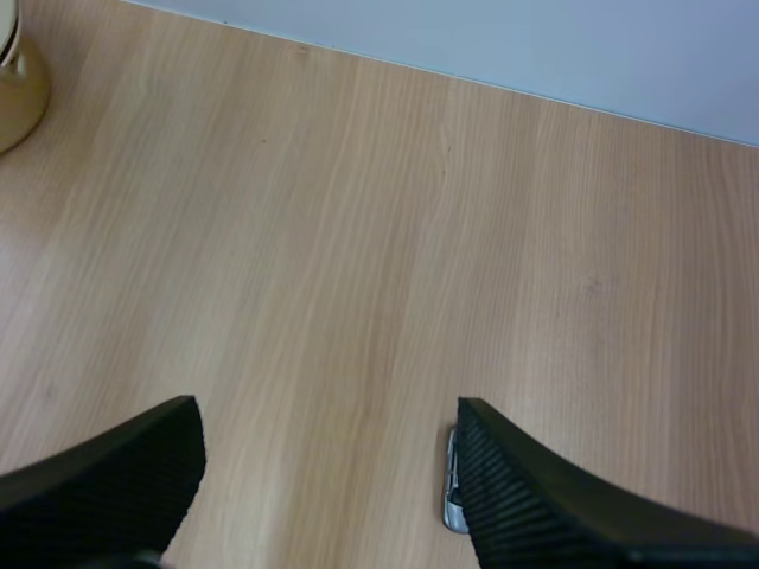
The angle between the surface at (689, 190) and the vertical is 90°.
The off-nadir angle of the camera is 16°.
